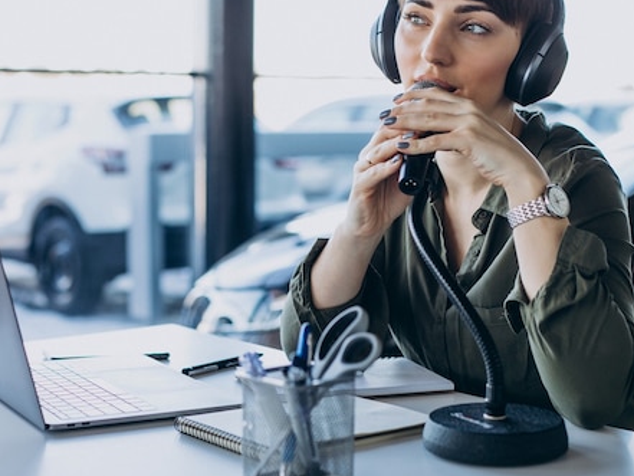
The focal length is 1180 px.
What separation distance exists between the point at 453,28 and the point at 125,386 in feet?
2.26

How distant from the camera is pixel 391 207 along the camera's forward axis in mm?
1735

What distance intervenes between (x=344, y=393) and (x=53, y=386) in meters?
0.59

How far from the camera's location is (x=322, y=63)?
16.0ft

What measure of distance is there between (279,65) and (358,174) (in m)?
3.03

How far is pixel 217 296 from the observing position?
326cm

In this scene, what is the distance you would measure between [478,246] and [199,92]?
9.33ft

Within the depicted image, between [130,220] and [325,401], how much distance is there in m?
3.78

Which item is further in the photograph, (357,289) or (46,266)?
(46,266)

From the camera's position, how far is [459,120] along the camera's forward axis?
1.49 meters

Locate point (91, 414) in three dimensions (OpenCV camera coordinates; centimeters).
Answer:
(-27, 21, 144)

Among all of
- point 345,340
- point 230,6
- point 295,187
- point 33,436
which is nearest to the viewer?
point 345,340

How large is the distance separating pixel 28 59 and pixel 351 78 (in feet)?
4.56

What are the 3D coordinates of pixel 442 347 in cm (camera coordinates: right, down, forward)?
(19, 16, 174)

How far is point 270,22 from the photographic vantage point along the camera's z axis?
457cm

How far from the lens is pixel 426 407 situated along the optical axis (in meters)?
1.51

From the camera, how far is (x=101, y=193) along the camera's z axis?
4784 mm

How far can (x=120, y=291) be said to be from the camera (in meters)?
4.87

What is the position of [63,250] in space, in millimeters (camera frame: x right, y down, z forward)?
(-1020, 52, 4820)

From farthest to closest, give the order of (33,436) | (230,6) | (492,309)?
(230,6) > (492,309) > (33,436)

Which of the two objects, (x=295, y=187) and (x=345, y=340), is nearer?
(x=345, y=340)

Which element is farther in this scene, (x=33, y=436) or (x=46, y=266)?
(x=46, y=266)

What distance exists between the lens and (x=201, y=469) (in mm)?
1248
